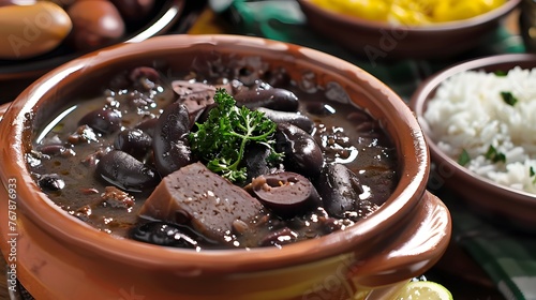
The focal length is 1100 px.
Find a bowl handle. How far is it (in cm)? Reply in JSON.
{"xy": [410, 248], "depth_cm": 43.5}
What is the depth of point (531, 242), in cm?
58.2
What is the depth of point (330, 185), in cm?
46.2
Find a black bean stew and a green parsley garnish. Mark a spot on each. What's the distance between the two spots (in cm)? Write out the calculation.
Black bean stew: at (194, 192), depth ~ 44.2 cm
Green parsley garnish: at (231, 136), depth ~ 46.9 cm
Offset across the image ~ 2.7 cm
Depth offset = 46.9 - 44.2 = 2.7 cm
Total distance = sqrt(offset across the image**2 + depth offset**2) = sqrt(2.7**2 + 2.7**2) = 3.8 cm
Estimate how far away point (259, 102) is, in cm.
50.8
